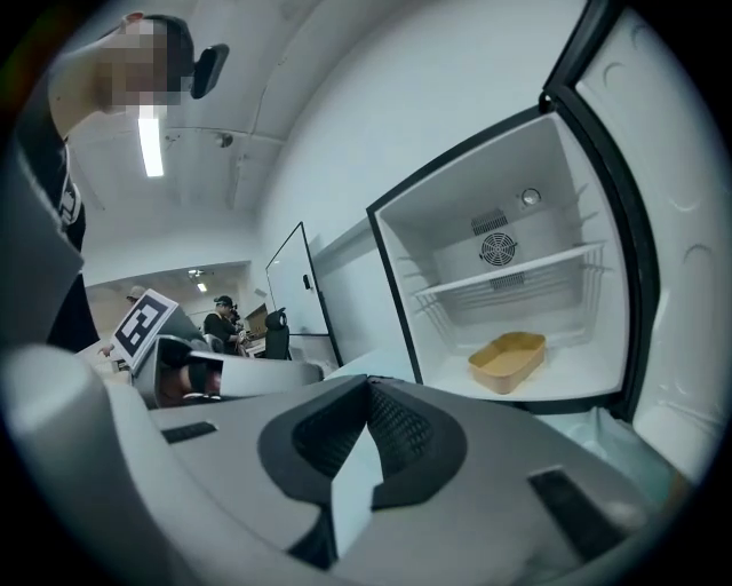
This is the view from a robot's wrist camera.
How much distance separates the camera from the spot at pixel [469, 213]? A rough figure will do. Answer: 39cm
Please report the distance between the lens and the container near [508, 357]. A rough figure will do. Answer: 32cm
Estimate, in the real 3D scene, the distance from the round fan vent near [499, 247] to the spot at pixel [375, 323]. A rough figure will do. Answer: 102cm
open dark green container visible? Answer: nope
How far is the spot at pixel [228, 286] to the spot at pixel [244, 294]? A rough figure will do. Answer: 47cm
